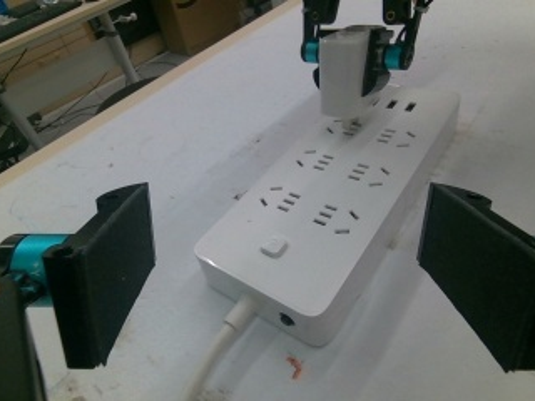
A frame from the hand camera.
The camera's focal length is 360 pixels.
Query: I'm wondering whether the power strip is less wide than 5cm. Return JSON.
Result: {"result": false}
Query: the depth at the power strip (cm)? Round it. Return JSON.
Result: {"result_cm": 19}
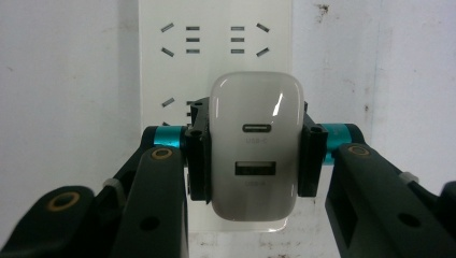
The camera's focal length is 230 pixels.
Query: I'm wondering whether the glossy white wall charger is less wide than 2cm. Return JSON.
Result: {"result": false}
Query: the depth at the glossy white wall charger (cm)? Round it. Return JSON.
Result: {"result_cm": 9}
